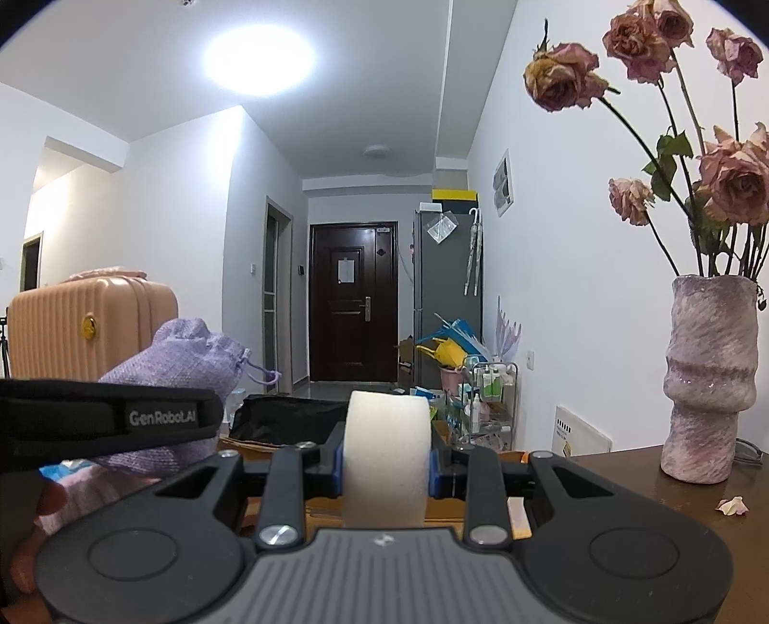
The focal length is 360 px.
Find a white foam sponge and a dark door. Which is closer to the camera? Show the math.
White foam sponge: at (387, 456), depth ≈ 10.6 cm
Dark door: at (353, 298), depth ≈ 466.2 cm
Compare the depths: 10.6 < 466.2
Answer: white foam sponge
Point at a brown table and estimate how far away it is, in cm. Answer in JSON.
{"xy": [673, 485], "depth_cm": 28.9}
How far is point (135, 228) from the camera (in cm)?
244.8
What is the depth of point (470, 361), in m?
2.128
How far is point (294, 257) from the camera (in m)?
4.135
